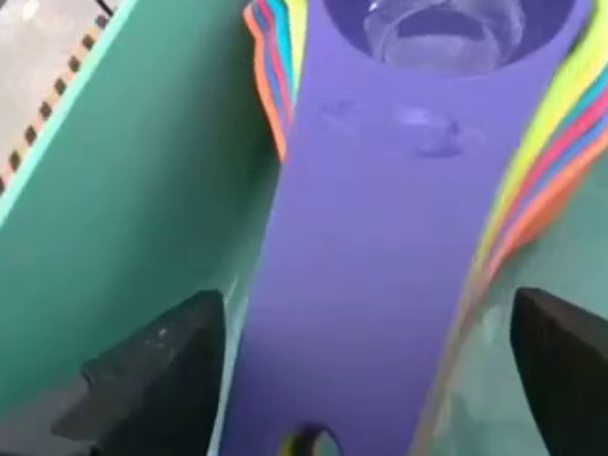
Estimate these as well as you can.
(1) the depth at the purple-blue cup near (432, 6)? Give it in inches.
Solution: 4.5
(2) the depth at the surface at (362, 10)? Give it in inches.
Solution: 4.6
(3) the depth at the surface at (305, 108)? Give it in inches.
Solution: 4.1
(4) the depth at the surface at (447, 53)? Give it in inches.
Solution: 4.3
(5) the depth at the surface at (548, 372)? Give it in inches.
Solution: 3.7
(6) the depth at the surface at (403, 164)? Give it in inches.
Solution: 3.9
